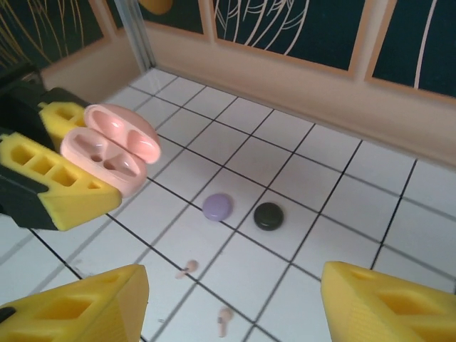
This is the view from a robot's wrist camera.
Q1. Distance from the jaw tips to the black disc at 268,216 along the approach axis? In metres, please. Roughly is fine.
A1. I'd say 0.30 m.

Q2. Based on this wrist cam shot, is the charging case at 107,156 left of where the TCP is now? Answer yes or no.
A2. Yes

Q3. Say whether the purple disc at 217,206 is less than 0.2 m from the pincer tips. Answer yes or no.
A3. No

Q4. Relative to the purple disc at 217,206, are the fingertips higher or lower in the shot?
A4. In the shot, the fingertips appear lower than the purple disc at 217,206.

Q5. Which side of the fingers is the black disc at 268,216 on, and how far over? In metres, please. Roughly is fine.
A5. 0.06 m right or so.

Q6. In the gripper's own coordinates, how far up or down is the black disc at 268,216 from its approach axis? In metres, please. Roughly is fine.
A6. Shift 0.19 m down.

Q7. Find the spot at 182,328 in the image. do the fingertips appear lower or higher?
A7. In the image, the fingertips appear higher than the spot at 182,328.

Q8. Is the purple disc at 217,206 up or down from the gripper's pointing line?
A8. Move down.

